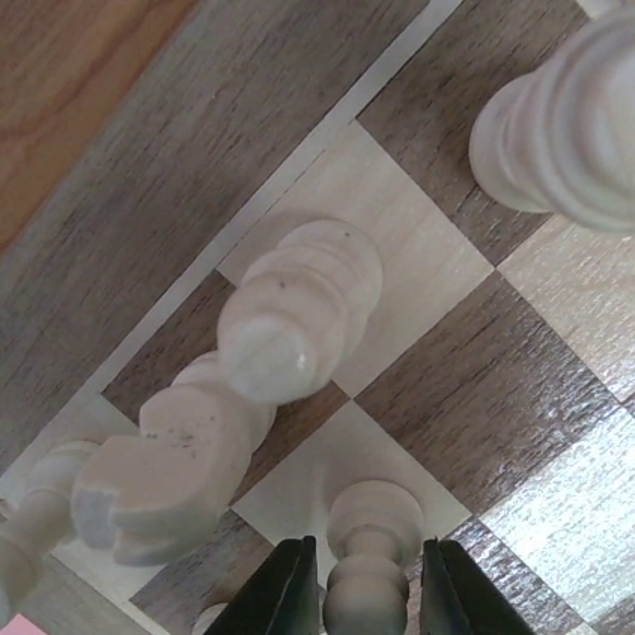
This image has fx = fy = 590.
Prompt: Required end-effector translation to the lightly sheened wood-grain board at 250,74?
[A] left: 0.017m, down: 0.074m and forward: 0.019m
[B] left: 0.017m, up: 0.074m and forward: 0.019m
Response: [B] left: 0.017m, up: 0.074m and forward: 0.019m

